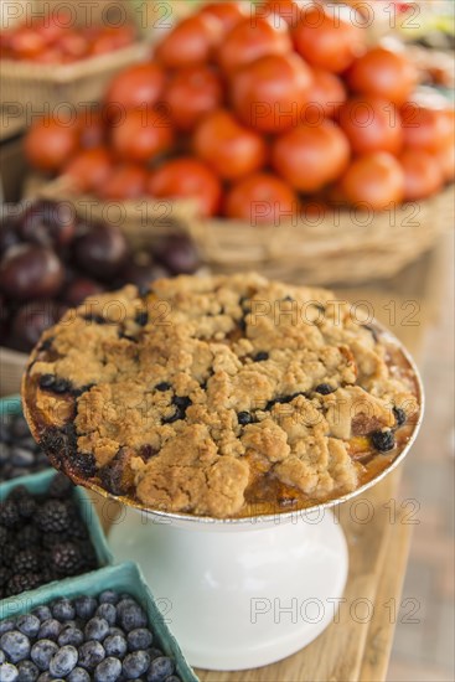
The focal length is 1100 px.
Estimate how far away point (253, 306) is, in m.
0.732
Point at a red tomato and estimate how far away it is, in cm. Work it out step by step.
Position in the image: (272, 92)
Edges: (239, 117), (306, 66)
Span in pixels = √((306 - 239)² + (117 - 66)²) = 84 px
Actual span ≈ 7.6 cm
Distance from the camera = focal length × actual span / span in pixels = 1100 × 7.6 / 84 = 99.5 cm
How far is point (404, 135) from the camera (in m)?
1.044
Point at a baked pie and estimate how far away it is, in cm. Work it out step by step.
Position in the image: (220, 397)
Edges: (22, 389), (417, 401)
Span in pixels = √((417 - 22)² + (401 - 389)²) = 395 px
Actual span ≈ 24.2 cm
Distance from the camera = focal length × actual span / span in pixels = 1100 × 24.2 / 395 = 67.4 cm
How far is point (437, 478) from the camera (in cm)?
118.6
